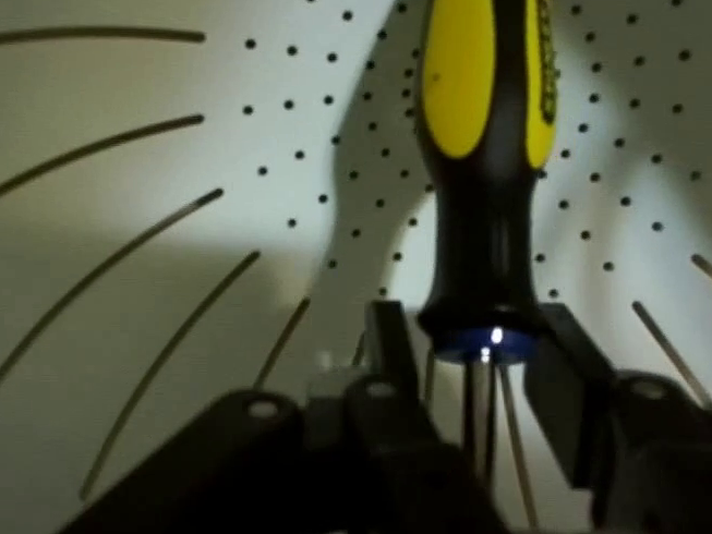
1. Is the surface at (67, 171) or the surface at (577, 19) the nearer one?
the surface at (67, 171)
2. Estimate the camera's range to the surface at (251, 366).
~21.0 cm
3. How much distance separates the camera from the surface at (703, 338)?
~21.2 cm
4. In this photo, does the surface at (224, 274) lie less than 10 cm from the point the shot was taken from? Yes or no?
no
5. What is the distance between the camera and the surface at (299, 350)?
~21.6 cm
